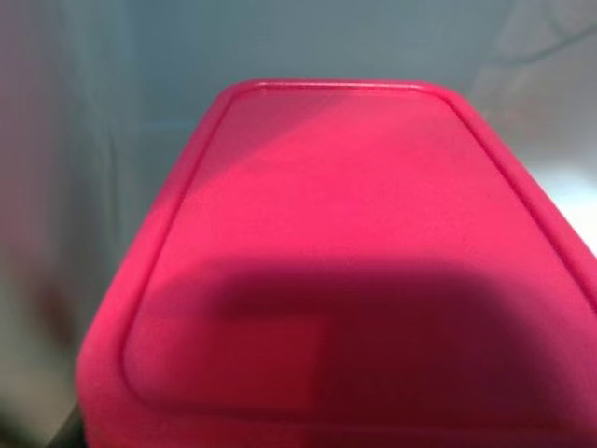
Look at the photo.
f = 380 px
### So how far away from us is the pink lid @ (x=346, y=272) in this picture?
Roughly 6.7 cm.

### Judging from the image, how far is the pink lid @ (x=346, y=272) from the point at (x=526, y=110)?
Roughly 33.3 cm.

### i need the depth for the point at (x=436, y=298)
Roughly 6.4 cm.

